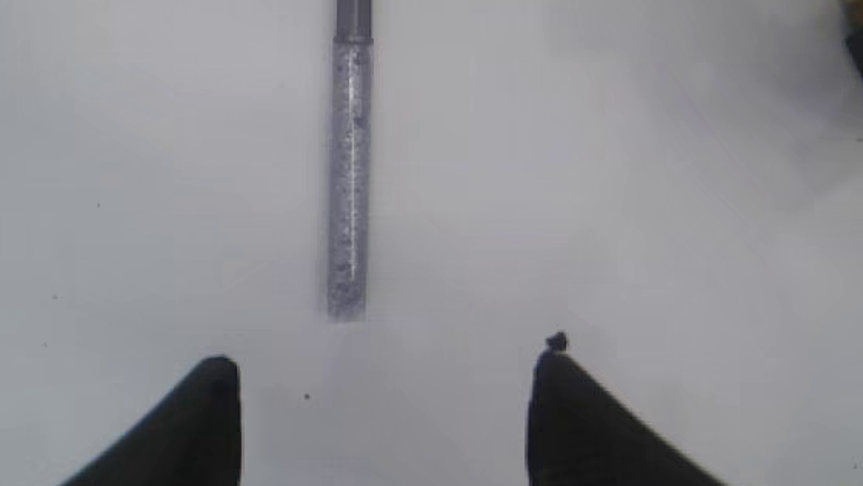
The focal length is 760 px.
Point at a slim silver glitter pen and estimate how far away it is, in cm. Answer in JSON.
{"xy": [349, 129], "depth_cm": 25.9}
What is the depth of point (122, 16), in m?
0.256
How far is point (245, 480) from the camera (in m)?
0.278
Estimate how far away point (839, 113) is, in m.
0.290
